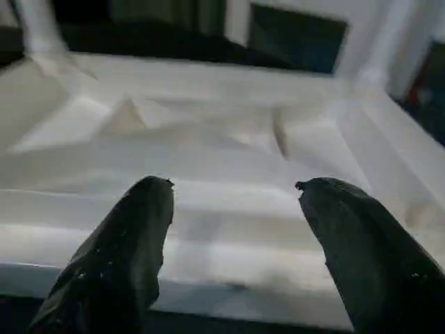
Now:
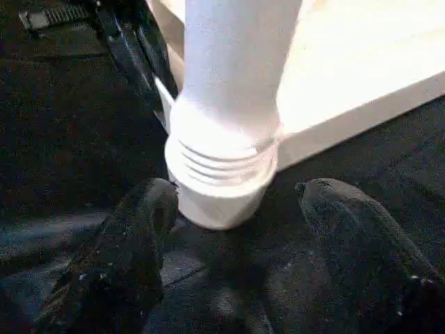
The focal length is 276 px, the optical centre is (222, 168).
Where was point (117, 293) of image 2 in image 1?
on the gripper
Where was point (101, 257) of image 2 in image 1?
on the gripper
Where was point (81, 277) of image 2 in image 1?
on the gripper
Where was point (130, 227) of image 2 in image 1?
on the gripper
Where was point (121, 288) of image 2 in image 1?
on the gripper
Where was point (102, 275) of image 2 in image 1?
on the gripper
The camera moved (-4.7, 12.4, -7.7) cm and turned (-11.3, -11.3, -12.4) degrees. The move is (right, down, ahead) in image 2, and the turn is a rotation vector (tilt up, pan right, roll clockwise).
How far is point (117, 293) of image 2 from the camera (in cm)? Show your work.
Match in image 1: it moves with the camera, so can't triangulate
Estimated depth: about 6.5 cm
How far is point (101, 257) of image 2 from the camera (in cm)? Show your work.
Match in image 1: it moves with the camera, so can't triangulate
Estimated depth: about 6.5 cm
